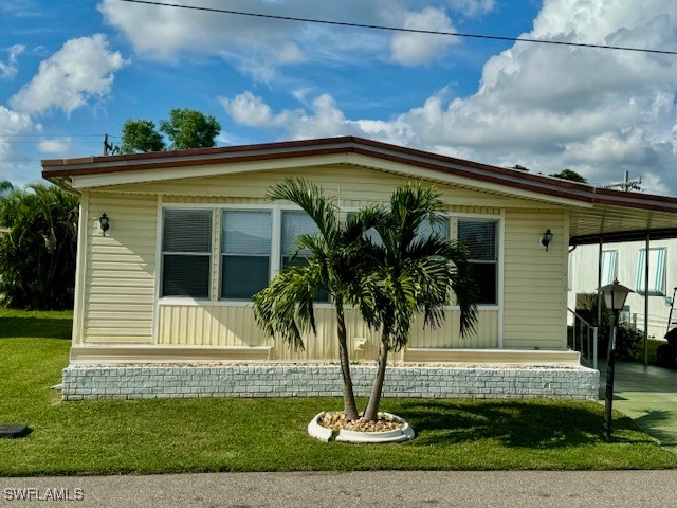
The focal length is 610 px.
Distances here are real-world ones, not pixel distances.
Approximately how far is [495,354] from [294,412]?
9.61 ft

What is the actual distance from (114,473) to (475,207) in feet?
18.8

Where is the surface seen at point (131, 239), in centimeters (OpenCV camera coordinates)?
(-277, -19, 818)

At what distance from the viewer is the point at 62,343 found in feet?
40.4

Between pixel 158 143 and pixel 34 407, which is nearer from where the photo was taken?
pixel 34 407

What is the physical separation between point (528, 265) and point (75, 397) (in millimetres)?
6240

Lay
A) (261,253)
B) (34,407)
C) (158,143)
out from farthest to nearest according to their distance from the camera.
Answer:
1. (158,143)
2. (261,253)
3. (34,407)

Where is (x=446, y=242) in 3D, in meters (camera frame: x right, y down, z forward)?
(1.14, -0.12, 6.40)

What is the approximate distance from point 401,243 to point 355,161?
2305mm

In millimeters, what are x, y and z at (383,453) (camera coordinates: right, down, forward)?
(420, 1864, 5703)

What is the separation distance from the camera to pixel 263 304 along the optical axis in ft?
20.3

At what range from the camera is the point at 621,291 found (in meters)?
6.45

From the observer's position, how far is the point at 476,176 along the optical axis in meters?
8.17

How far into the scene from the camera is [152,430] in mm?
6312

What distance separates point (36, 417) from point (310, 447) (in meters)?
3.14

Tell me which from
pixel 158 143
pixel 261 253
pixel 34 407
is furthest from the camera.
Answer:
pixel 158 143

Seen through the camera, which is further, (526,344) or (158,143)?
(158,143)

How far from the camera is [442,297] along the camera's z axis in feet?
19.1

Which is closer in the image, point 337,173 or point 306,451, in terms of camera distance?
point 306,451

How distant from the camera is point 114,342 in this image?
26.8 feet

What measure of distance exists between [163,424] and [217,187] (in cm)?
321

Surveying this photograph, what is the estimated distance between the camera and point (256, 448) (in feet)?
19.0

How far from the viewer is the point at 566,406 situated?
766 centimetres
